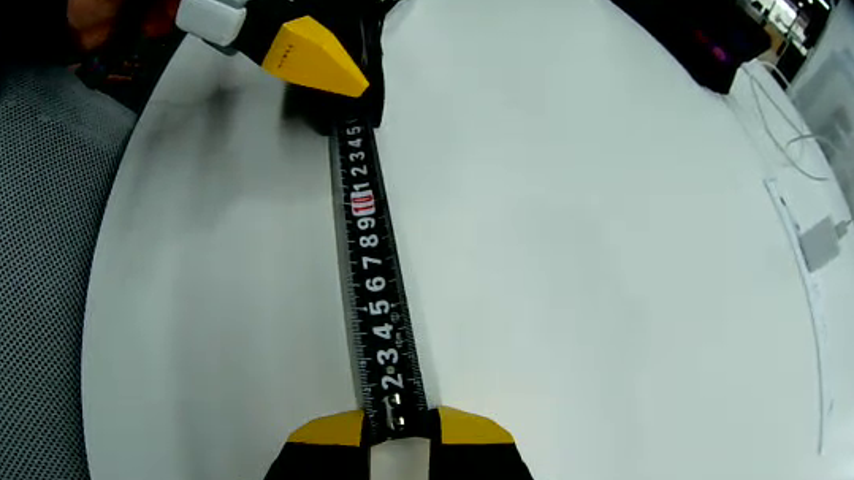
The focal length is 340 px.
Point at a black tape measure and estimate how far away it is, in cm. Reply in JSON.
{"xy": [382, 339], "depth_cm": 11.7}
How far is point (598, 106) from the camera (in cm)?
20.0
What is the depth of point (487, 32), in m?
0.238
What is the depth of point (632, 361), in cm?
12.9
